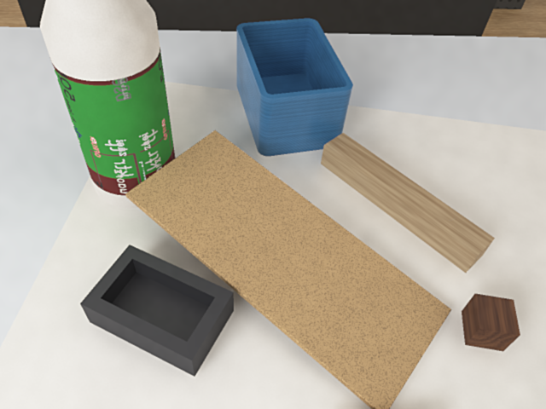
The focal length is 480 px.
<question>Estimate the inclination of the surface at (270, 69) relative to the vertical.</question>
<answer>0°</answer>
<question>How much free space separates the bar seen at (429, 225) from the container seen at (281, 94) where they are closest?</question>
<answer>0.6 centimetres</answer>
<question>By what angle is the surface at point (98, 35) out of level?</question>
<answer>63°</answer>
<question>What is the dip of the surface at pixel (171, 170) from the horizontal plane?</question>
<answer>8°</answer>
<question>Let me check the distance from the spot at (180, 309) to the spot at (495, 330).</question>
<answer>19.9 centimetres</answer>
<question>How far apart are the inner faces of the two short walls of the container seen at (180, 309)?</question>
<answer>6.2 centimetres</answer>
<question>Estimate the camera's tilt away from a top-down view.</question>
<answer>40°</answer>
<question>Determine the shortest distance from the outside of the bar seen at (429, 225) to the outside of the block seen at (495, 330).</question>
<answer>3.3 centimetres</answer>
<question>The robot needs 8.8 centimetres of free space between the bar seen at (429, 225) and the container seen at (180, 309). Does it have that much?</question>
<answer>yes</answer>
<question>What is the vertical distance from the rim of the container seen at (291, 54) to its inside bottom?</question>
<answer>5.8 centimetres</answer>
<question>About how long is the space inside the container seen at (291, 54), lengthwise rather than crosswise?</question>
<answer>10.2 centimetres</answer>
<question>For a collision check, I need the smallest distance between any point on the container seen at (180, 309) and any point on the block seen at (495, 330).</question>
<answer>15.5 centimetres</answer>
